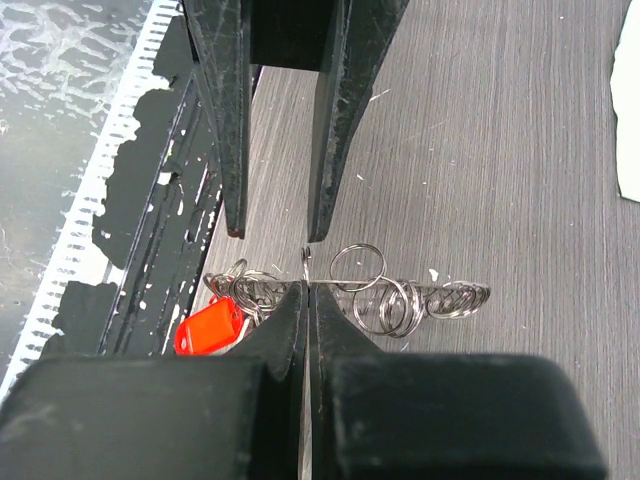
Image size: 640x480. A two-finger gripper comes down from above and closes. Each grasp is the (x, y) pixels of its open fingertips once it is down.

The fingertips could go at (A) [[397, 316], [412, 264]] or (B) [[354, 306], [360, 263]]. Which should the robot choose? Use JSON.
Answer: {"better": "A", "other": "slips"}

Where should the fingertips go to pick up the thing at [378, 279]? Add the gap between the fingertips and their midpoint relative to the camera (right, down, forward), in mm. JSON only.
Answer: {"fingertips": [[399, 312], [401, 268]], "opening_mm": 36, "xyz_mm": [70, 37, 322]}

